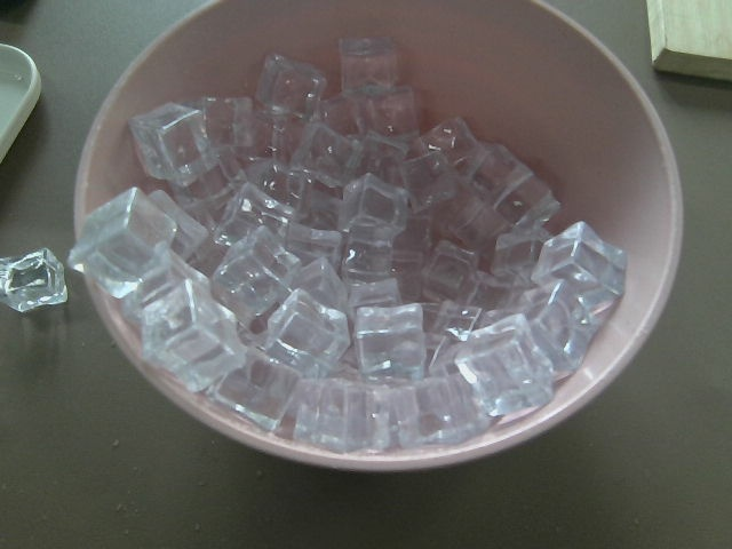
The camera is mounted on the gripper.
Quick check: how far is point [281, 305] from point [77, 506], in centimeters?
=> 13.0 centimetres.
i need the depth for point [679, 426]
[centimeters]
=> 24.3 centimetres.
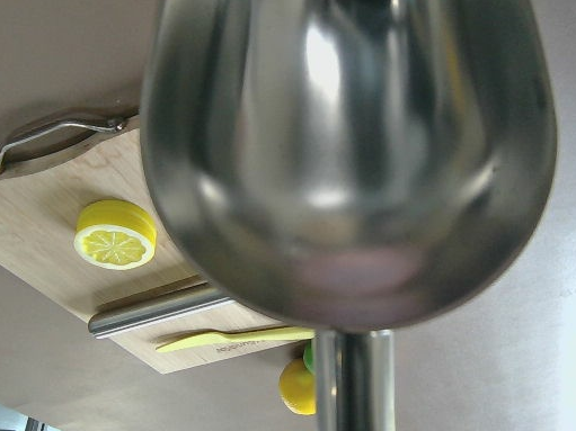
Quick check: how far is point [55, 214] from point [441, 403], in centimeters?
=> 64.1 centimetres.
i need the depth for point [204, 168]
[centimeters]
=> 11.7 centimetres.
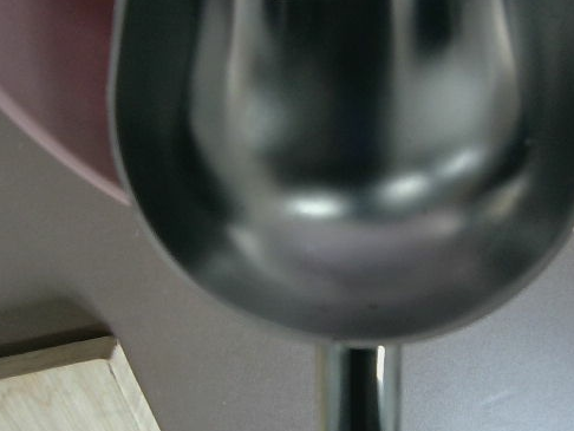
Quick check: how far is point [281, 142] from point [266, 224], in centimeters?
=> 1.9 centimetres.
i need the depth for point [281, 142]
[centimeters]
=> 12.2 centimetres.
